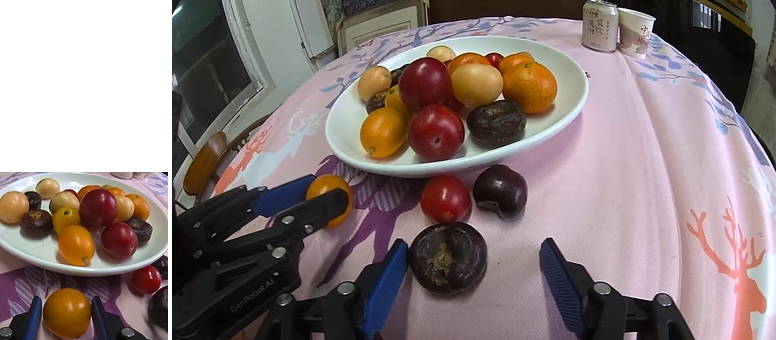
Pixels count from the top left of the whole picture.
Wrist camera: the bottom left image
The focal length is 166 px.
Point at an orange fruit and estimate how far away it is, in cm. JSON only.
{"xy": [67, 312], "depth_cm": 10.8}
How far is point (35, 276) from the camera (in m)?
0.168
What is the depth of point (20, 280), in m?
0.163
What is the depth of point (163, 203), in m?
0.317
